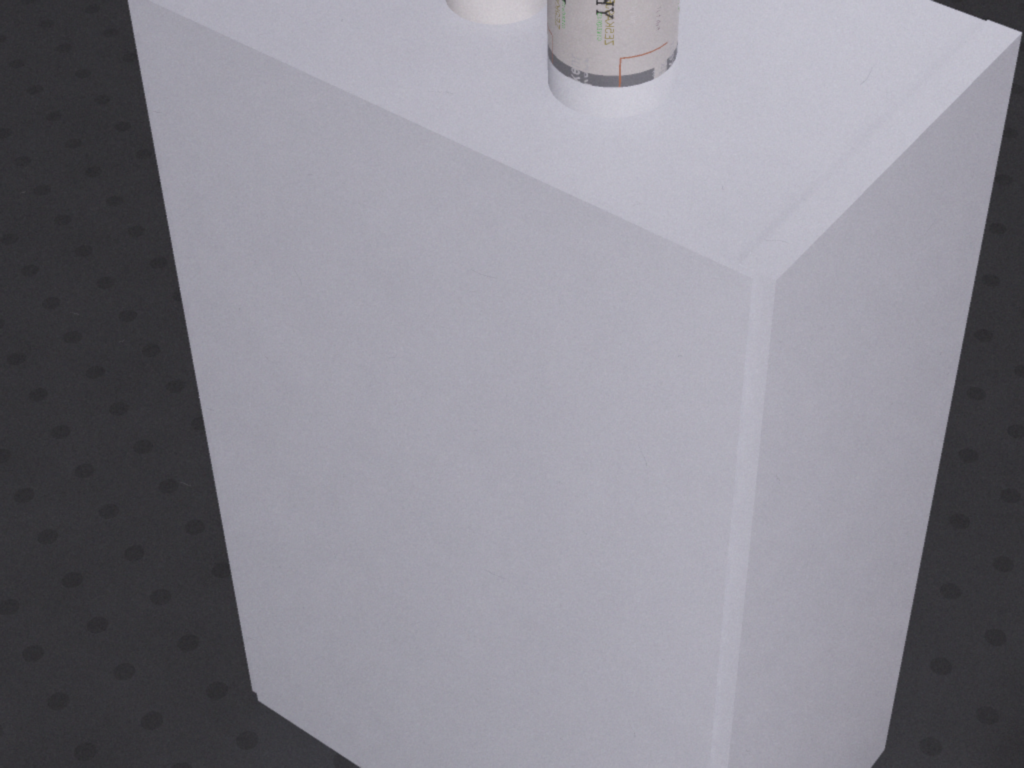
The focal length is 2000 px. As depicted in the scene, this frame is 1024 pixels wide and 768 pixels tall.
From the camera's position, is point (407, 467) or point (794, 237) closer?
point (794, 237)

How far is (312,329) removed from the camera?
0.946 meters

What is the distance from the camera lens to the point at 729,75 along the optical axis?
0.825 meters

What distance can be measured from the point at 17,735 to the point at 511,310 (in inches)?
21.52

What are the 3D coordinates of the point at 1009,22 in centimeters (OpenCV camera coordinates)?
(43.4, -31.5, 174.2)

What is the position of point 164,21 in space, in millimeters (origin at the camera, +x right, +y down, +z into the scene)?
(-152, -158, 874)

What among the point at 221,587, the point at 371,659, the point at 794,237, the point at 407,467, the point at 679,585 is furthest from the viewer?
the point at 221,587

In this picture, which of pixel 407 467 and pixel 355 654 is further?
pixel 355 654

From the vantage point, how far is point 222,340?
1.005 m

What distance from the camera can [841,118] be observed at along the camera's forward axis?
0.802 metres

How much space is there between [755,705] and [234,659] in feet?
1.414

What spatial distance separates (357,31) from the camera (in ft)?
2.796

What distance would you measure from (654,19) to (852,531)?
0.964 ft

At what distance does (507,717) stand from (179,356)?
51.4cm

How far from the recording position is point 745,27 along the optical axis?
0.849 m

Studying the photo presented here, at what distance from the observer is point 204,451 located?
139.1cm

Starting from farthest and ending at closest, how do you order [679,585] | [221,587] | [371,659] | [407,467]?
1. [221,587]
2. [371,659]
3. [407,467]
4. [679,585]

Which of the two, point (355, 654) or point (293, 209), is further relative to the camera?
point (355, 654)

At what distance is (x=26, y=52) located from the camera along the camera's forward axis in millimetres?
1737

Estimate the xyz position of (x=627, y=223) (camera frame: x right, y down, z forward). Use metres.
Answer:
(0.044, -0.061, 0.760)

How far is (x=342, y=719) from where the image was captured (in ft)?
3.863

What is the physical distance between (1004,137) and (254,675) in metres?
0.788

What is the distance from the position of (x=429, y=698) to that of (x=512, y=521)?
0.196m
